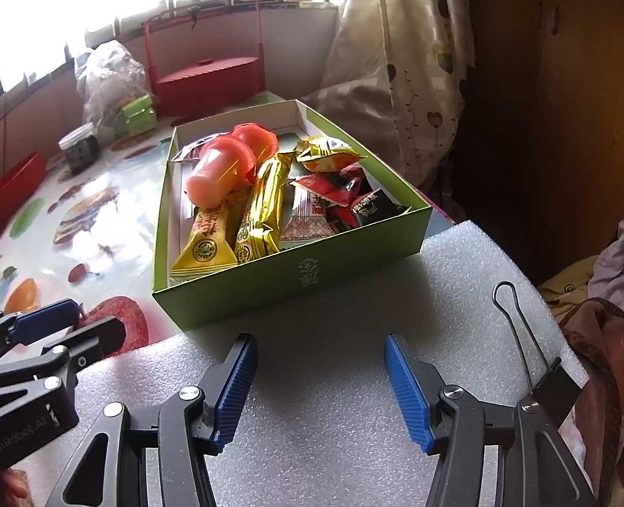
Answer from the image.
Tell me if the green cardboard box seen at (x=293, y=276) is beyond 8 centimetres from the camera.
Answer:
Yes
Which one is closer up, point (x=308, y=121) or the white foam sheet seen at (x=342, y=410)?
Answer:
Looks like the white foam sheet seen at (x=342, y=410).
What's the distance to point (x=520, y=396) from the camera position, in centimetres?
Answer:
9.5 centimetres, roughly.
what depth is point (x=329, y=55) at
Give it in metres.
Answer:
Estimated at 0.599 metres.
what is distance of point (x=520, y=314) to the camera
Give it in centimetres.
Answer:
I'd estimate 12.2 centimetres.
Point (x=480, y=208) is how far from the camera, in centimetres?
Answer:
It's about 77.0 centimetres away.
